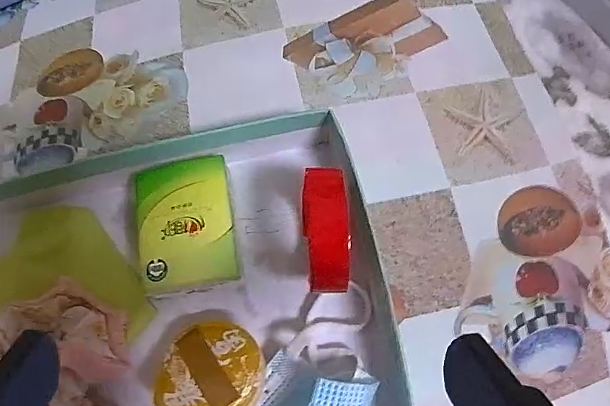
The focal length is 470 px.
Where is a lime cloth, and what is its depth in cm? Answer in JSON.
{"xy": [60, 239], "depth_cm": 24.5}
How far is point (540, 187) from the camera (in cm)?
22.1
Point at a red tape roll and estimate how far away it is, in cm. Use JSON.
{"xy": [325, 201], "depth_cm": 18.1}
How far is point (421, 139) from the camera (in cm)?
24.4
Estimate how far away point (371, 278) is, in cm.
20.8
